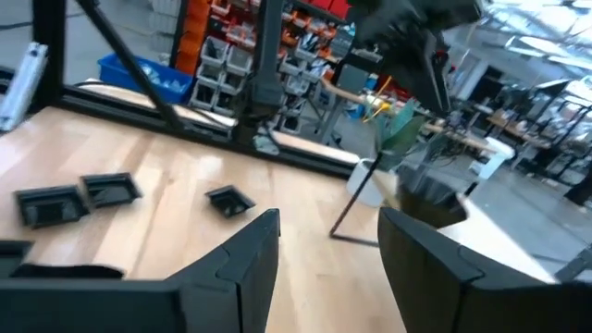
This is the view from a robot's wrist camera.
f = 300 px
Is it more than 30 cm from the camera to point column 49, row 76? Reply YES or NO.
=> YES
